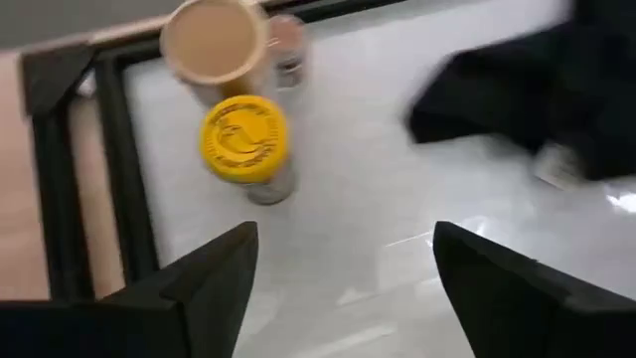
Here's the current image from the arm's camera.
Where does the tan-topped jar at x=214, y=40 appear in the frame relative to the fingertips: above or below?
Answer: Above
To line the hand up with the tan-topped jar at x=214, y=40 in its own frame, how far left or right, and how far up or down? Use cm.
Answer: 7.2 left; 6.9 up
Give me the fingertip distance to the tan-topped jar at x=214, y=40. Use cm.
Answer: 14.3
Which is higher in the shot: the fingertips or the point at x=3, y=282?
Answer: The fingertips
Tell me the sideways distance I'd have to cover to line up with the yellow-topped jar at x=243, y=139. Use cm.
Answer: 5.1 left
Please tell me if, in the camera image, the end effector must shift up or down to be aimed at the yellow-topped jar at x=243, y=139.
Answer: up
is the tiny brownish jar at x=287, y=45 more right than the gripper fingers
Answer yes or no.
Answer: No
